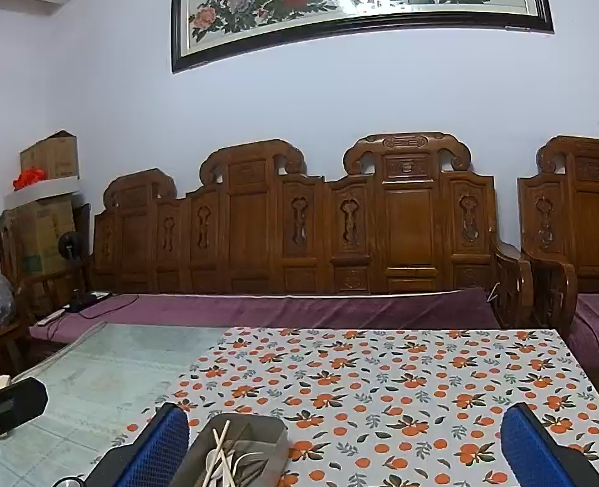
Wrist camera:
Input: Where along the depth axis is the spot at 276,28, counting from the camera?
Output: Approximately 1.63 meters.
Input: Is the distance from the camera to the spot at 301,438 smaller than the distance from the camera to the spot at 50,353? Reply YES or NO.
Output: YES.
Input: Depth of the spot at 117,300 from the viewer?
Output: Approximately 1.85 meters.
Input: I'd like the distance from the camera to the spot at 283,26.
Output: Approximately 1.61 meters.
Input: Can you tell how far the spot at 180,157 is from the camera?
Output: Approximately 1.91 meters.
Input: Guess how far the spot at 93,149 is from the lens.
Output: Approximately 2.11 meters.
